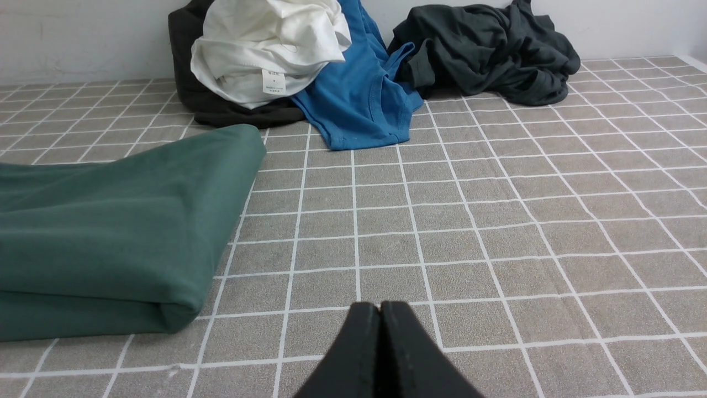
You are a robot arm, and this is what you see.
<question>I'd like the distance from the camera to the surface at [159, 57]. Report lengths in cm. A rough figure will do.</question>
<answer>The camera is 74 cm from the surface at [159, 57].</answer>
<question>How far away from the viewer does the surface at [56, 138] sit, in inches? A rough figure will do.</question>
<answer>Roughly 23 in.</answer>
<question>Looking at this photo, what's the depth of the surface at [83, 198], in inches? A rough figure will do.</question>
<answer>About 16 in.</answer>
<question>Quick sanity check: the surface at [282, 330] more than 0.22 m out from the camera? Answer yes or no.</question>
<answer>yes</answer>
